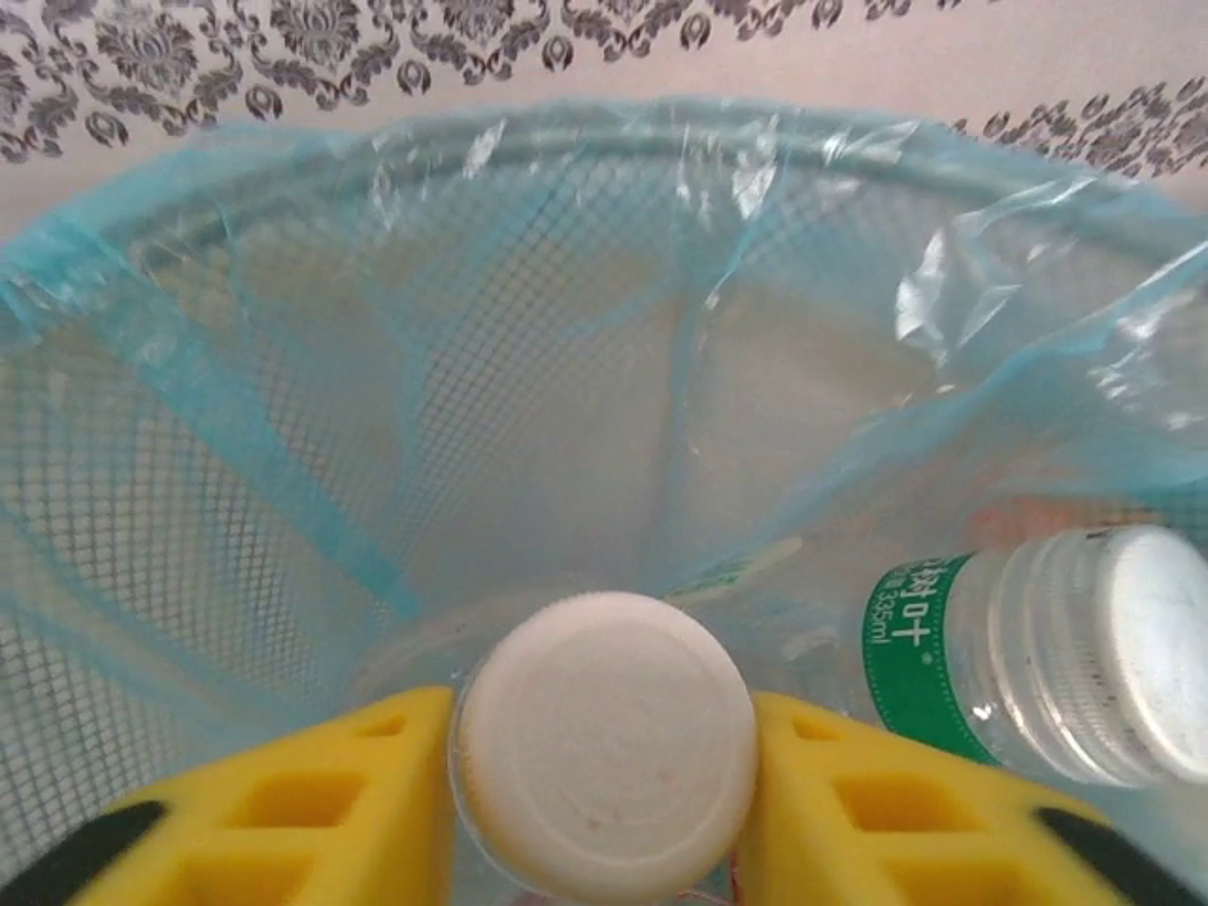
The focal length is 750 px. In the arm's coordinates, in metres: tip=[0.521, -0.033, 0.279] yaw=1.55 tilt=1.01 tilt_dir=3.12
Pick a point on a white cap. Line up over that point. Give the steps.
White cap: pixel (606, 755)
Spot straight below the gripper: (597, 730)
Error right in the image ≈ 0.000 m
Error up in the image ≈ -0.006 m
Image right, in the arm's axes = (cos(yaw), sin(yaw)) = (cos(1.55), sin(1.55)) = (0.021, 1.000)
Image up, in the arm's axes = (-sin(yaw), cos(yaw)) = (-1.000, 0.021)
Move = error right * image right + error up * image up = 0.000 * (0.021, 1.000) + (-0.006) * (-1.000, 0.021) = (0.006, 0.000) m
Goal = tip + move = (0.521, -0.033) + (0.006, 0.000) = (0.527, -0.033) m
Distance to move = sqrt(0.006^2 + 0.000^2) = 0.006 m
Lined up before moving (within 0.02 m)? 0.006 < 0.02, so yes
